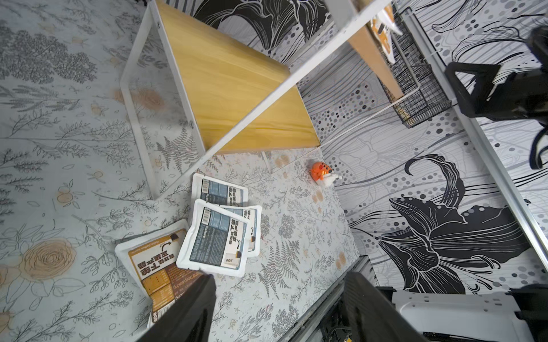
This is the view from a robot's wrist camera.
[request] Estimate the real-world distance between the spot at pixel 169,132 and the spot at pixel 118,289.
[reply] approx. 24.5 centimetres
[request] Estimate the real-world distance between the spot at pixel 458,286 and the spot at pixel 352,40.
[reply] approx. 83.1 centimetres
[request] Estimate the real-world distance between the spot at pixel 229,100 and the spot at pixel 312,246.
[reply] approx. 43.8 centimetres
[request] distance camera the spot at pixel 118,289
[reply] approx. 24.3 centimetres
[request] Depth of the spot at pixel 173,285 from the viewer?
[reply] approx. 26.0 centimetres
[request] Range to the spot at pixel 312,246?
[reply] approx. 54.9 centimetres
[request] What's the distance from my viewpoint to the spot at pixel 458,286?
[reply] approx. 61.7 centimetres
[request] How far away from the viewer does the spot at pixel 169,132 sit?
[reply] approx. 36.8 centimetres
